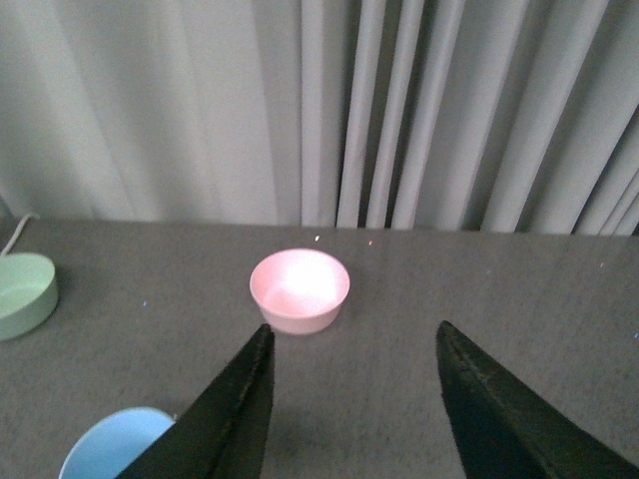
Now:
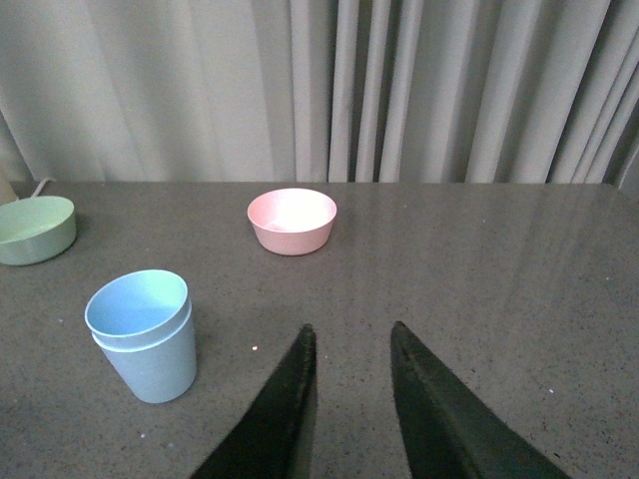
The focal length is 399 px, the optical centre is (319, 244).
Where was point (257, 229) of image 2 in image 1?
[261, 306]
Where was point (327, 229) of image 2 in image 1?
[339, 305]
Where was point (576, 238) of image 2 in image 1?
[609, 312]
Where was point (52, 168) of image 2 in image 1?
[34, 200]
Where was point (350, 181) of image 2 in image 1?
[361, 226]
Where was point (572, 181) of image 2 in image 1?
[601, 232]
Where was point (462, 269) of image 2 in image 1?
hidden
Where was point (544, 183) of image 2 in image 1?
[570, 233]
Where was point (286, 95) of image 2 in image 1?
[293, 138]
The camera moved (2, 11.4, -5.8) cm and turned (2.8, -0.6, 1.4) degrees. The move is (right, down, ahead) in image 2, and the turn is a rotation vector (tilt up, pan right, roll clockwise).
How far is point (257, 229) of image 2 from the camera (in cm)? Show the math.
In image 1: (261, 306)
Lens distortion: small
Corrected for the turn = (261, 306) rotated by (-2.8, 0.6, -1.4) degrees = (267, 327)
Disparity in y = 327 - 229 = 98 px
Pixels from centre = 327 - 244 = 83 px
Depth = (focal length * move down - pixels from centre * move ahead) / disparity = (399 * 11.4 - 83 * (-5.8)) / 98 = (4548.6 - (-481.4)) / 98 = 5030 / 98 = 51.3 cm
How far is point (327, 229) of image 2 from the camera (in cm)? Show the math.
In image 1: (339, 305)
Lens distortion: small
Corrected for the turn = (339, 305) rotated by (-2.8, 0.6, -1.4) degrees = (345, 325)
Disparity in y = 325 - 229 = 96 px
Pixels from centre = 325 - 244 = 81 px
Depth = (focal length * move down - pixels from centre * move ahead) / disparity = (399 * 11.4 - 81 * (-5.8)) / 96 = (4548.6 - (-469.8)) / 96 = 5018.4 / 96 = 52.3 cm
